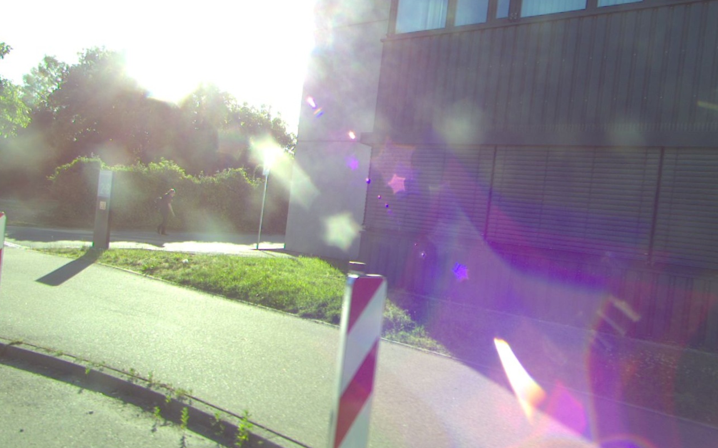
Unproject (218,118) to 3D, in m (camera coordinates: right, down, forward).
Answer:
(-14.65, -10.67, 59.46)

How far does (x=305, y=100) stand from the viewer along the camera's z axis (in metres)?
18.3

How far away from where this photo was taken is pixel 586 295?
7.73 m

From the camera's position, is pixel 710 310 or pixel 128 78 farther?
pixel 128 78

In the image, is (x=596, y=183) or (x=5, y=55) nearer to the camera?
(x=596, y=183)

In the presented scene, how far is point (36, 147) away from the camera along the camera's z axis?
7202 cm

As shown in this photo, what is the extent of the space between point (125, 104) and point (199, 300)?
182 ft

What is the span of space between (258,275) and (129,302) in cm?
249

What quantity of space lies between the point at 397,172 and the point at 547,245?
3.14 meters

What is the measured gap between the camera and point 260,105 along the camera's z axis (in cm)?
5222

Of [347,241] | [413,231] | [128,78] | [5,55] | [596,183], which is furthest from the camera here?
[128,78]

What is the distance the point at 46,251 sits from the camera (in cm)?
1413

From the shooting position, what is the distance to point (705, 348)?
6.69m

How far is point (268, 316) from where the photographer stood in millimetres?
7781

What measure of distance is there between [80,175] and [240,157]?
24.2 m

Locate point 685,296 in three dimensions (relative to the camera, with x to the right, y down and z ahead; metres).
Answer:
(4.32, 0.93, 6.90)

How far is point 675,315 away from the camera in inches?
274

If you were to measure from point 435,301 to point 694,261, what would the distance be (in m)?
3.75

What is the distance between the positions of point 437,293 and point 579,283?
2.46 metres

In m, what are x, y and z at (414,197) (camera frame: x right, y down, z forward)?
(0.99, -0.45, 9.70)

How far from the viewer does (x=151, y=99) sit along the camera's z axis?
5779 centimetres

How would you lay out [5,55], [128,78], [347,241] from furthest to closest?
[128,78] → [5,55] → [347,241]
